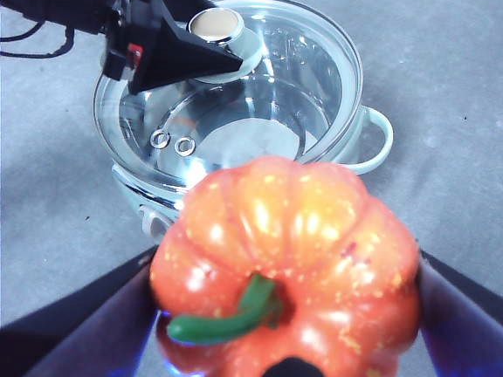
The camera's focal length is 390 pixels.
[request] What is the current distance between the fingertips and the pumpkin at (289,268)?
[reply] Approximately 1.6 inches.
